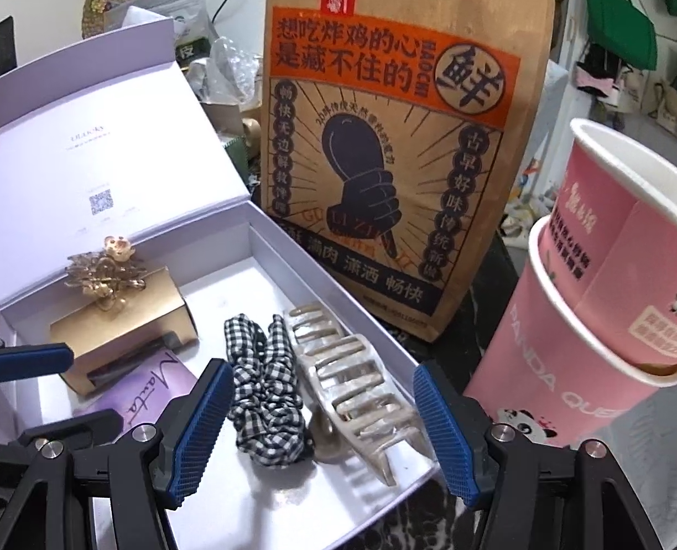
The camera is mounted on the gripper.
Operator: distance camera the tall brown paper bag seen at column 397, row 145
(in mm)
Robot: 169 millimetres
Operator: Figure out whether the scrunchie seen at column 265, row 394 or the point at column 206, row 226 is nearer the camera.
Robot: the scrunchie seen at column 265, row 394
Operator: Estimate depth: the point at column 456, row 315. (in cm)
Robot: 25 centimetres
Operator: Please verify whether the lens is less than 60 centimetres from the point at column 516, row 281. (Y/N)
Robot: Y
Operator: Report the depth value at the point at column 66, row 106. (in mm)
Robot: 230 millimetres
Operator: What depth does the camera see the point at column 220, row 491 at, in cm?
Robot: 15 centimetres
